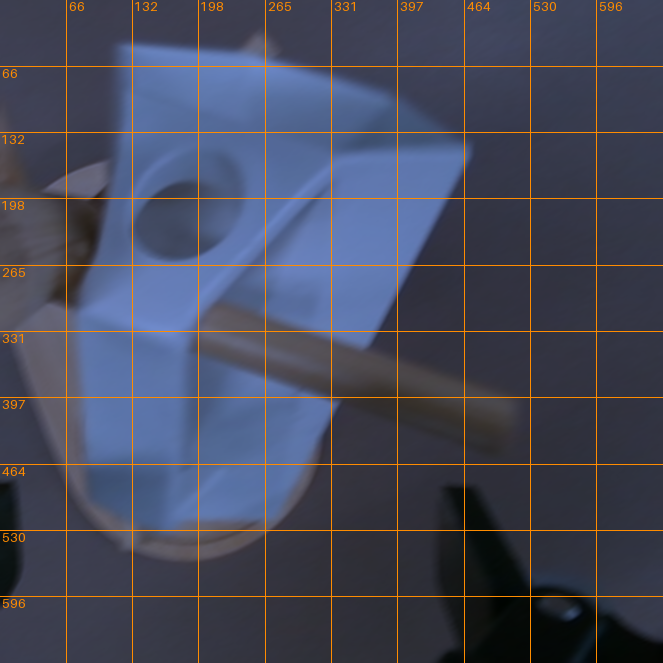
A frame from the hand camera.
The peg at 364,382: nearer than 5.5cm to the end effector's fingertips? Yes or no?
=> no
